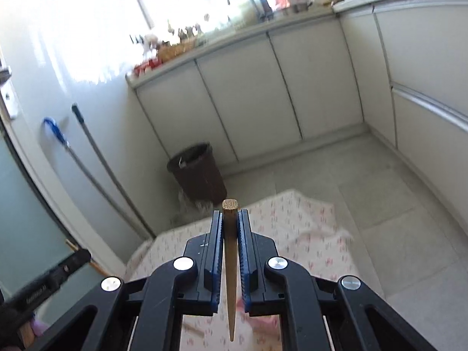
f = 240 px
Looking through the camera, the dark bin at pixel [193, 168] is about 1118 millimeters away.
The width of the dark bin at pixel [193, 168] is 218 millimeters.
